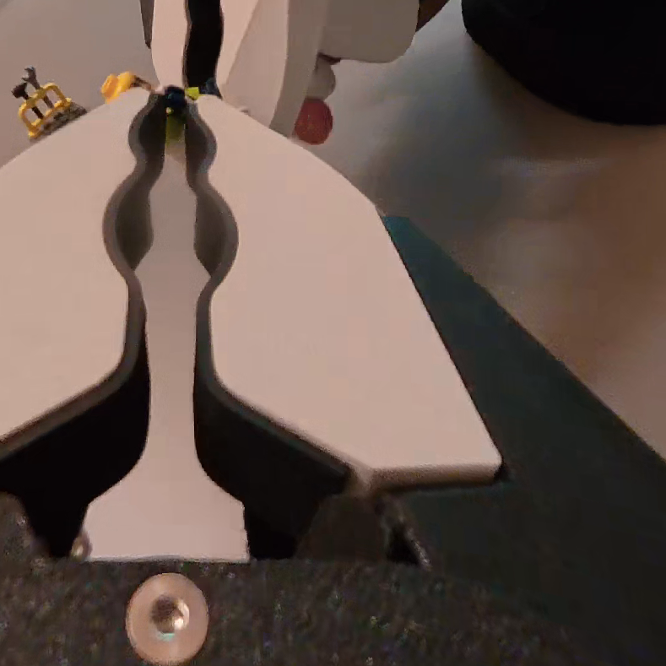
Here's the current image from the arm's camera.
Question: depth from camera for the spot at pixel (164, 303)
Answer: 10.3 inches

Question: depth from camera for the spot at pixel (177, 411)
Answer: 9.4 inches

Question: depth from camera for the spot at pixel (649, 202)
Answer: 9.4 inches

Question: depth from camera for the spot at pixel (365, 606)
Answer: 2.3 inches

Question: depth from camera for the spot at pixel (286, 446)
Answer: 2.8 inches

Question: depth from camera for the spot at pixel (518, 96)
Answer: 10.7 inches

